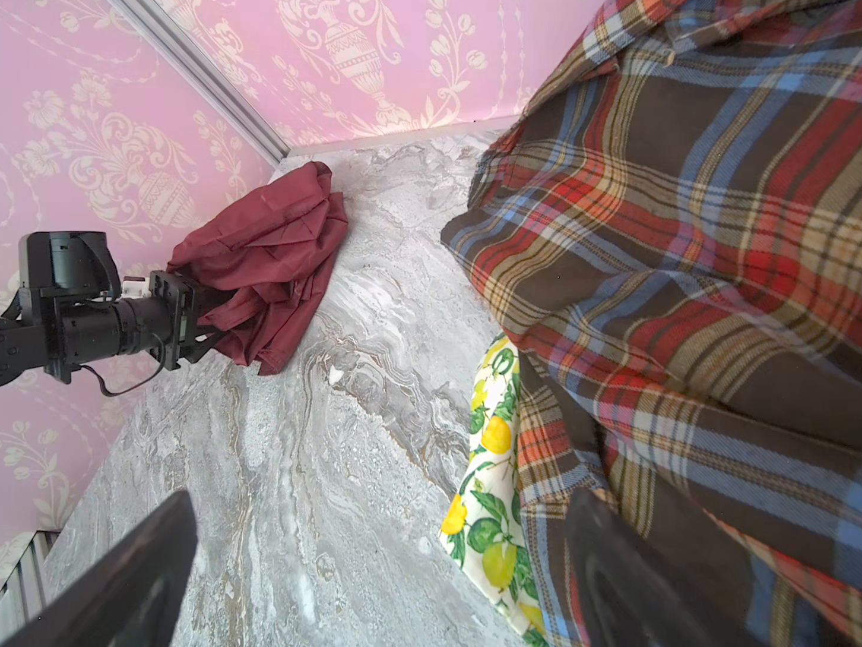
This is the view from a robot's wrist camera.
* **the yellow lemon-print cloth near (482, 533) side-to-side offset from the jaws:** 6.5 centimetres right.
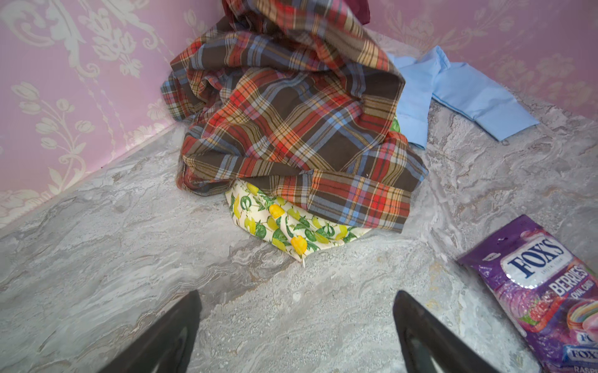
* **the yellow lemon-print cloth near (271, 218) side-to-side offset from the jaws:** 3.4 centimetres left.
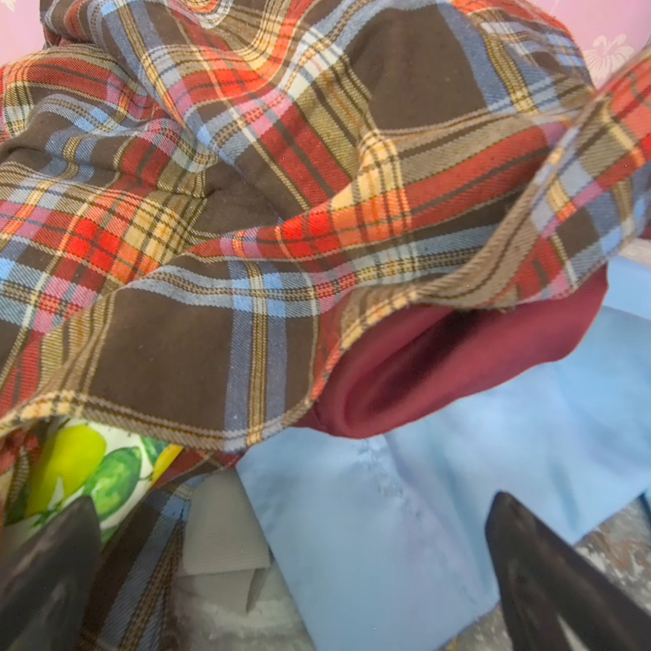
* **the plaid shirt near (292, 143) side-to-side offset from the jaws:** 0.3 centimetres right.
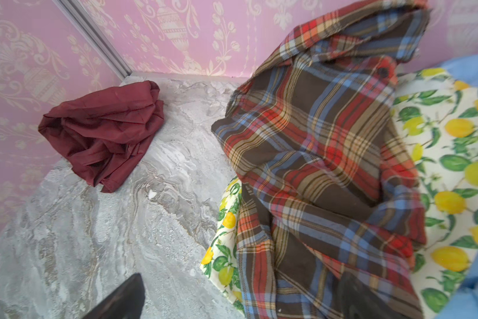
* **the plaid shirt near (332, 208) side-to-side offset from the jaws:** 9.3 centimetres right.
